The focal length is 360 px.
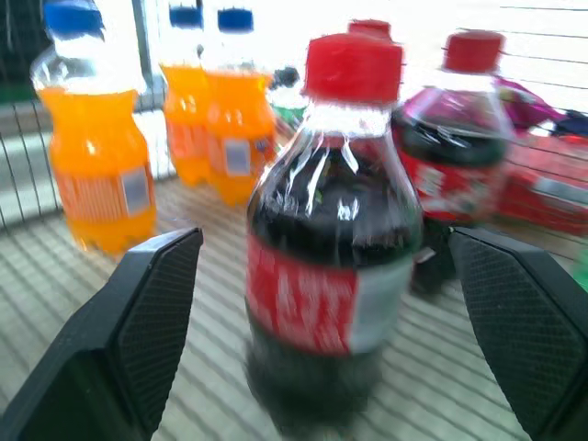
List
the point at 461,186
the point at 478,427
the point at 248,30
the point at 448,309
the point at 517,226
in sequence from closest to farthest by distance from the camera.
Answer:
the point at 478,427
the point at 461,186
the point at 448,309
the point at 248,30
the point at 517,226

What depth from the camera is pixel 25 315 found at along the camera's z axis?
214mm

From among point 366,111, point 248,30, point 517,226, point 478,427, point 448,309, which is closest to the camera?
point 366,111

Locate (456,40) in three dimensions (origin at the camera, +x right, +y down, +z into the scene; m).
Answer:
(0.086, -0.093, 0.187)

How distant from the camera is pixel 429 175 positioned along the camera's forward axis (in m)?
0.20

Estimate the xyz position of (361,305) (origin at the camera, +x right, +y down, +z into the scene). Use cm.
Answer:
(2.5, 3.0, 12.6)

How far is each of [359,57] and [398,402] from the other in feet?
0.52

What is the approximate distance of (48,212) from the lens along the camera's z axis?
31.1 cm

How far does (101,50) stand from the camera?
22.1 cm

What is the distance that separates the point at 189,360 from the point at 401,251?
0.428ft

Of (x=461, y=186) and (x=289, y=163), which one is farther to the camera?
(x=461, y=186)

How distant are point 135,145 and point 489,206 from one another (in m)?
0.23

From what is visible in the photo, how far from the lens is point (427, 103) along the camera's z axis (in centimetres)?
20.6

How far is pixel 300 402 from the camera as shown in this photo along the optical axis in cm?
17.3

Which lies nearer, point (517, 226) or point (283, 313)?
point (283, 313)

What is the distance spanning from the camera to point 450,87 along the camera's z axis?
198mm

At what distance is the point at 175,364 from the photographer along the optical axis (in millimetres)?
78

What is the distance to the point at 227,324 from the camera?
214 millimetres

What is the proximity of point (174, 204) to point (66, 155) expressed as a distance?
12.2cm

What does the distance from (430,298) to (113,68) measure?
255mm

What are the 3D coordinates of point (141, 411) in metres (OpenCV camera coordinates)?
(-0.026, 0.033, 0.063)

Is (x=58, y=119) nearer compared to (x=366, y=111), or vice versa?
(x=366, y=111)
